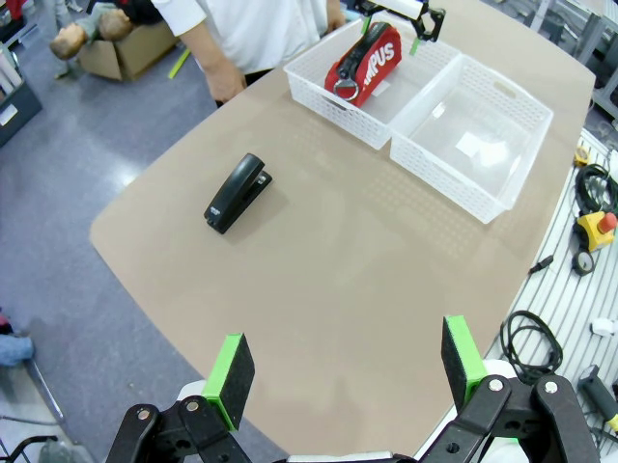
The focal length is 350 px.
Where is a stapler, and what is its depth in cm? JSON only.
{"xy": [237, 191], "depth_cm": 48.1}
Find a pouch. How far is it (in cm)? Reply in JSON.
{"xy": [366, 60], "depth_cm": 54.1}
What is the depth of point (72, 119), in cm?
187.6
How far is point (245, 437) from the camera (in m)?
1.127
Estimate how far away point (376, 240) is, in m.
0.502
